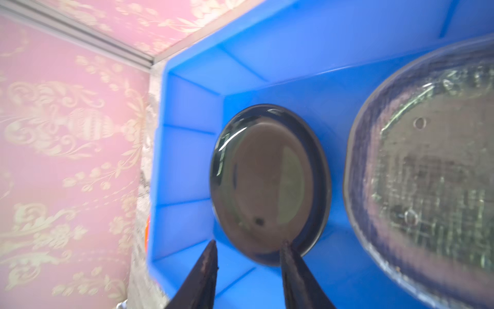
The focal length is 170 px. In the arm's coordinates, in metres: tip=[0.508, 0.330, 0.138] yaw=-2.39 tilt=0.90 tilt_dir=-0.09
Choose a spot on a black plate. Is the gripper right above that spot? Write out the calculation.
Black plate: at (266, 184)
Spot straight below the gripper: (303, 224)
Gap right in the image ≈ -0.039 m
Gap up in the image ≈ 0.032 m
Image right, in the arm's axes = (cos(yaw), sin(yaw)) = (cos(-2.39), sin(-2.39)) = (-0.731, -0.683)
Image up, in the arm's axes = (-sin(yaw), cos(yaw)) = (0.683, -0.731)
Move = gap right · image right + gap up · image up = -0.039 · (-0.731, -0.683) + 0.032 · (0.683, -0.731) = (0.050, 0.003) m
New position = tip + move = (0.508, 0.330) + (0.050, 0.003) = (0.558, 0.333) m
Distance to move = √(0.050² + 0.003²) = 0.050 m
Lined up (within 0.02 m)? 0.050 ≥ 0.02, so no
